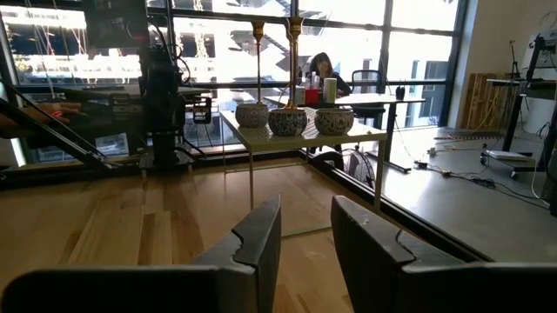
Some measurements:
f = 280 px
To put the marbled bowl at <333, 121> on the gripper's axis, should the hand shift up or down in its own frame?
Down
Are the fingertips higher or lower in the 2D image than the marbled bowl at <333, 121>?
Lower
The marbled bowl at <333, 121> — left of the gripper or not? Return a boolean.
False
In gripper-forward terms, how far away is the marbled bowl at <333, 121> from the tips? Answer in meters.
~0.323 m
